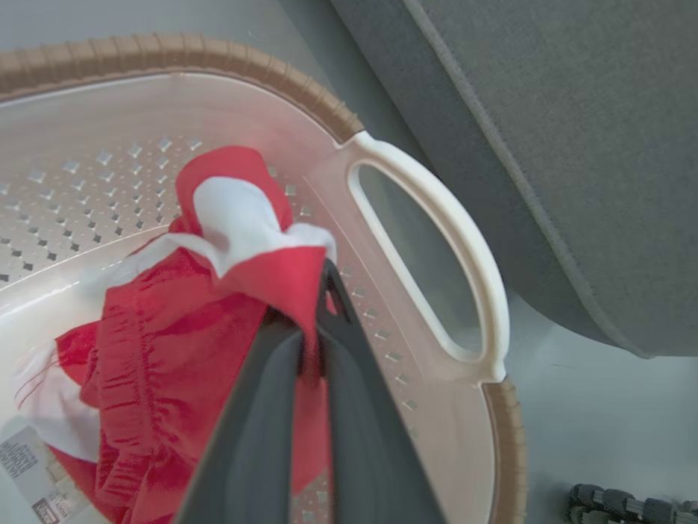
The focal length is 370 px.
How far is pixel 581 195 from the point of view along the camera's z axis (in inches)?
9.37

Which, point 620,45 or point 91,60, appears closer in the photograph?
point 91,60

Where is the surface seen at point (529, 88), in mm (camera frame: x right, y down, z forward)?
(105, -102, 223)

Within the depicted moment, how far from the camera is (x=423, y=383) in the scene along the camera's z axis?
7.11 inches

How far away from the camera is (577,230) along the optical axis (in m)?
0.253

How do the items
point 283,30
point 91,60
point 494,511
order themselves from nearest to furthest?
point 91,60 → point 494,511 → point 283,30

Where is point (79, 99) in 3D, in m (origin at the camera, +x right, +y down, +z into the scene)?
(-0.082, -0.050, 0.099)

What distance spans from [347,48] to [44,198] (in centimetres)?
32.2

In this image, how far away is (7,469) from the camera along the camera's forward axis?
170mm

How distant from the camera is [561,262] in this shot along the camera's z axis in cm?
27.2

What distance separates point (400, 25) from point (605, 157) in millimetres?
155

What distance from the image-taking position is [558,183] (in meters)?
0.243

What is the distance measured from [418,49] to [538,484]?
1.383 ft

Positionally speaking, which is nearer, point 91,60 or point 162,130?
point 91,60

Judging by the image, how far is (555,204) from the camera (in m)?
0.252

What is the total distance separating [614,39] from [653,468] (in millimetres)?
561

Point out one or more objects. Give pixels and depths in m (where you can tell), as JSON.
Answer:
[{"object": "garment tag", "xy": [34, 477], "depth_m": 0.176}, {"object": "red garment", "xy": [157, 350]}]

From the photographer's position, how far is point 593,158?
22.3 centimetres
